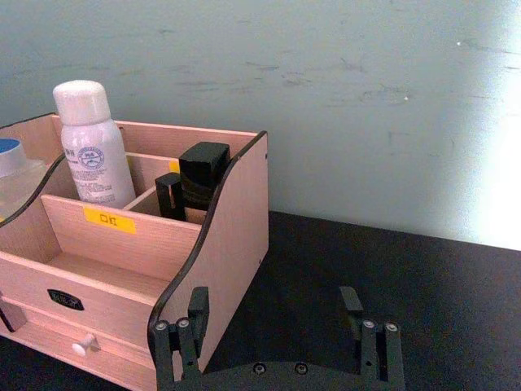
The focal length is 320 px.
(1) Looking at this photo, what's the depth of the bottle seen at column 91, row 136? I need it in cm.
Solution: 24.1 centimeters
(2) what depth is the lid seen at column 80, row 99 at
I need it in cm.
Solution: 23.0 centimeters
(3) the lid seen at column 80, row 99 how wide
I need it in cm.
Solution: 3.5 centimeters
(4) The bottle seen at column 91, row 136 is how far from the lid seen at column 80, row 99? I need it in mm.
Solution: 27 millimeters
